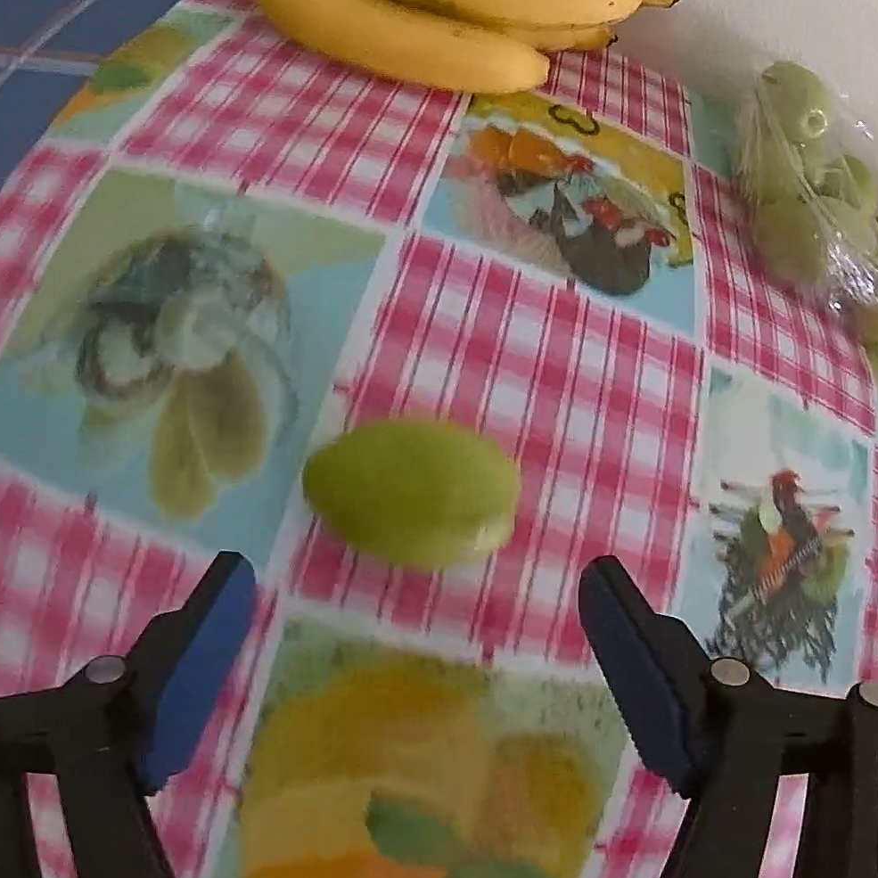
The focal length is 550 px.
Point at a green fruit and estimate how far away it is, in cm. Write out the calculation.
Location: (425, 495)
Endpoints: (303, 473), (515, 509)
Size in pixels = sqrt((515 - 303)^2 + (509 - 473)^2) = 215 px
Physical size ≈ 5.3 cm
Depth = focal length * physical size / size in pixels = 550 * 5.3 / 215 = 13.6 cm
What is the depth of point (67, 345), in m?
0.151
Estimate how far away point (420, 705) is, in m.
0.138
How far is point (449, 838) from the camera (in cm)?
12.5
